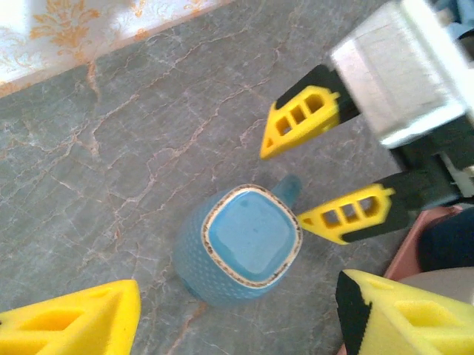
fingertip distance (the speckled blue ceramic mug @ (239, 239))	55 mm
